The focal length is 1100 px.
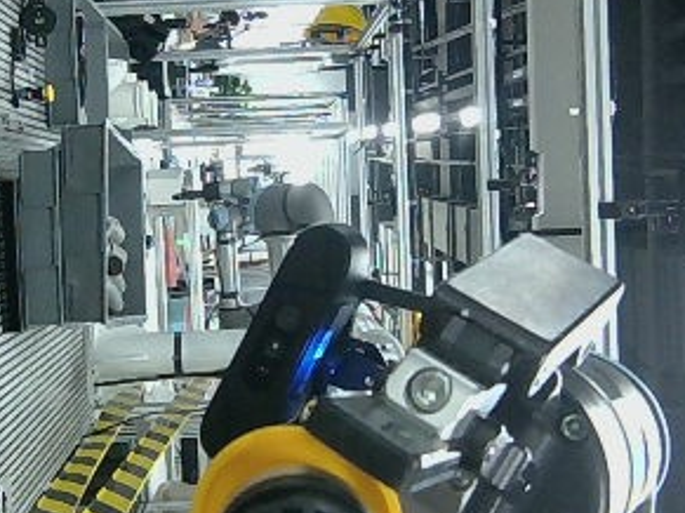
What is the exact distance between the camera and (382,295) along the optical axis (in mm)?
361

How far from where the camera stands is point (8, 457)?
5.743ft

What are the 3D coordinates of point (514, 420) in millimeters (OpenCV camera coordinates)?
(49, 47, 328)

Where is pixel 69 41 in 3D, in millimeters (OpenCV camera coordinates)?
(-591, -467, 2332)

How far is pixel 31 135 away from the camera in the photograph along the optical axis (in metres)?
2.150

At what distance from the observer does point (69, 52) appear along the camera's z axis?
7.646 ft

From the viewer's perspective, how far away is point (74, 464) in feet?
6.660

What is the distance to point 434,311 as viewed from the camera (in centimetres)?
32.6

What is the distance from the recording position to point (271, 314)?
365 millimetres

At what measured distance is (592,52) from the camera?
170.0cm

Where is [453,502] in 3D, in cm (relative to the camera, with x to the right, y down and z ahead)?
(2.9, 6.5, 29.7)

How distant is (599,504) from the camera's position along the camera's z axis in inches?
12.28
